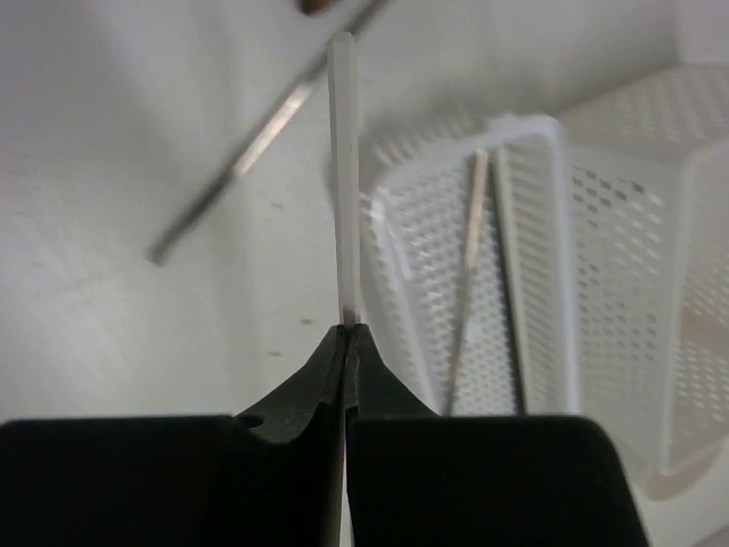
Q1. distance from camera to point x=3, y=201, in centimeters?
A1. About 18.6cm

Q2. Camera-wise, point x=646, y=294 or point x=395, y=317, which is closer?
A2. Point x=646, y=294

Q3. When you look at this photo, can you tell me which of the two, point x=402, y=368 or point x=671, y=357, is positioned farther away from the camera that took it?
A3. Point x=402, y=368

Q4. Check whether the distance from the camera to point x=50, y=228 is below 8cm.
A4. No

